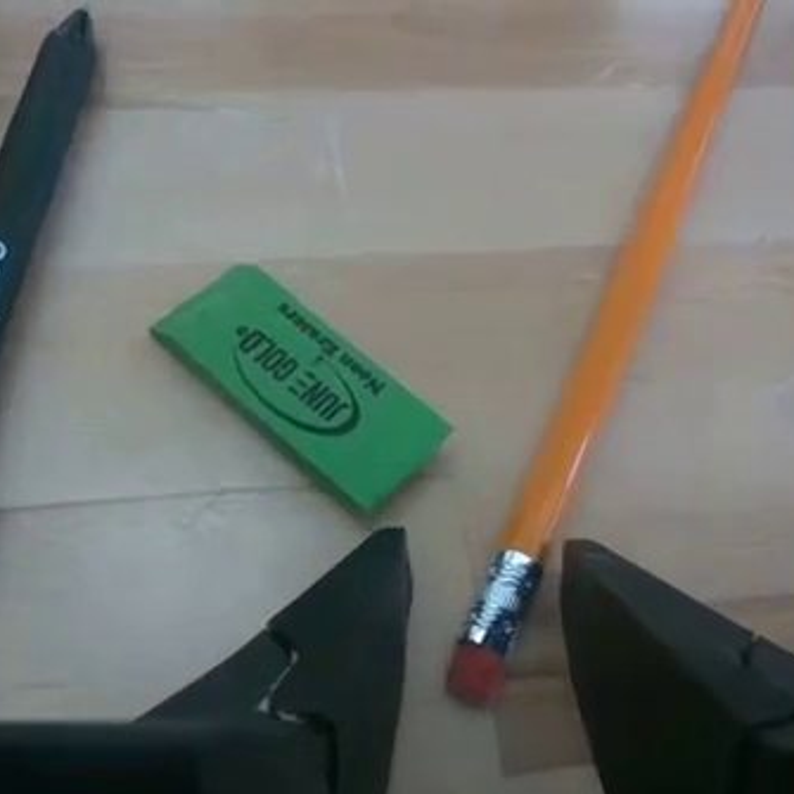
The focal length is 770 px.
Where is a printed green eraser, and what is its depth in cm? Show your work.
Pixel: (302, 387)
Endpoints: (200, 292), (413, 477)
Span in pixels = √((413 - 200)² + (477 - 292)²) = 282 px
True span ≈ 3.9 cm
Distance = focal length · true span / span in pixels = 770 · 3.9 / 282 = 10.6 cm
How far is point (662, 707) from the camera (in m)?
0.072
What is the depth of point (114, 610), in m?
0.094
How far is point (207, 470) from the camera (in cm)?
10.2
